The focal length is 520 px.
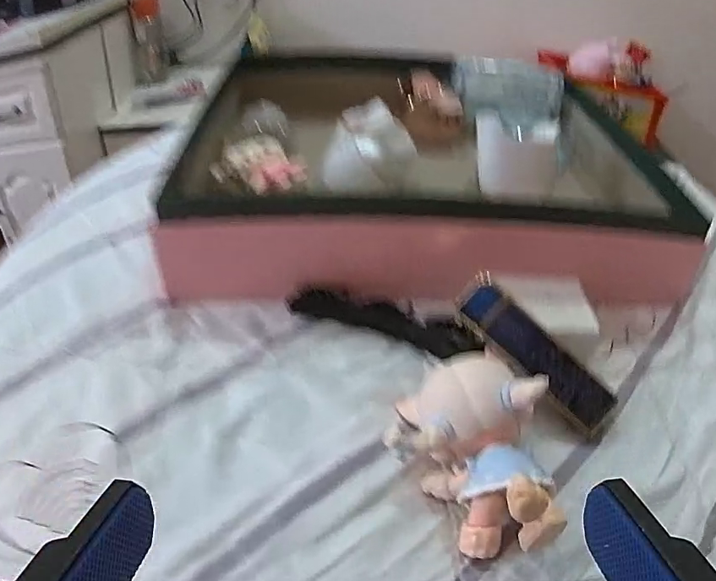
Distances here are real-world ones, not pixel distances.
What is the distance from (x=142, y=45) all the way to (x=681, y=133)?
163.7cm

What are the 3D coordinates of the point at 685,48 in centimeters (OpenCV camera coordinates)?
(97.8, -75.8, 122.5)

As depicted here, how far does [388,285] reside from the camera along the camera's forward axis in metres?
0.248

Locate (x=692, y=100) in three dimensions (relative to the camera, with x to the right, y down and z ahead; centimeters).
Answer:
(105.2, -63.0, 132.5)

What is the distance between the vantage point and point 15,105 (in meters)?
0.894

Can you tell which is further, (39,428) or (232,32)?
(232,32)

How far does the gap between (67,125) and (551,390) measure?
1.135 metres

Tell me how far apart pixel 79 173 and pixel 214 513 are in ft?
3.727

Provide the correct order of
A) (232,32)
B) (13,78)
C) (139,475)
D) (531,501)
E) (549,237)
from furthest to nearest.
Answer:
(232,32) → (13,78) → (549,237) → (139,475) → (531,501)

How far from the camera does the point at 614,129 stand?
327 millimetres

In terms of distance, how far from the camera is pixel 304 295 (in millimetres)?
242

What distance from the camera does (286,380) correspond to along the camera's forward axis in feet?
0.698

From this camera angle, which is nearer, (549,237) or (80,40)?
(549,237)

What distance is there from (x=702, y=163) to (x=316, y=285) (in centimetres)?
175.2

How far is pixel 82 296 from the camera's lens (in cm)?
24.4

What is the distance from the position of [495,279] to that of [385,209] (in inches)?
2.57

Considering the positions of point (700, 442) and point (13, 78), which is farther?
point (13, 78)

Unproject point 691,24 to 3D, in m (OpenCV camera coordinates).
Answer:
(0.983, -0.822, 1.174)

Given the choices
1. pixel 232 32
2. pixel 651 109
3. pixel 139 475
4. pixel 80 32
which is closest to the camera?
pixel 139 475

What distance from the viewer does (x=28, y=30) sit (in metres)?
0.817

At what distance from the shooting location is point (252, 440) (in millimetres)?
189

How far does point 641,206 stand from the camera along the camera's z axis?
0.295m

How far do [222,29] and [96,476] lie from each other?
141.7cm
